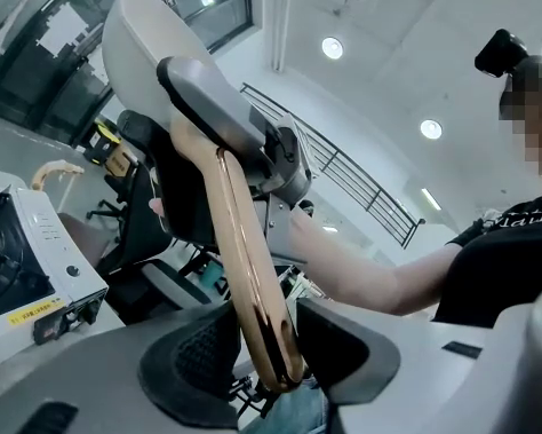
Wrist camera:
Query: Give an estimate of the distance between the handle at <248, 277> and the point at <266, 88>. Tell me briefly.
Result: Best guess: 16.8ft.
Query: Can you tell how far the point at <258, 100> is from the camera? Tell me briefly.
Result: Roughly 12.6ft.
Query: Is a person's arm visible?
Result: Yes, a person's bare forearm is visible.
Query: checking depth order, the handle at <248, 277> or the point at <420, 208> nearer the camera? Tell me briefly.
Result: The handle at <248, 277> is closest.
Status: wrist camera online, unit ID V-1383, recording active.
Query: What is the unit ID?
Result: V-1383
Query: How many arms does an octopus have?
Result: An octopus has eight arms.
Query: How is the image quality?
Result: Slightly soft, with wide-angle distortion
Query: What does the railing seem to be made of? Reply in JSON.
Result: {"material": "metal"}
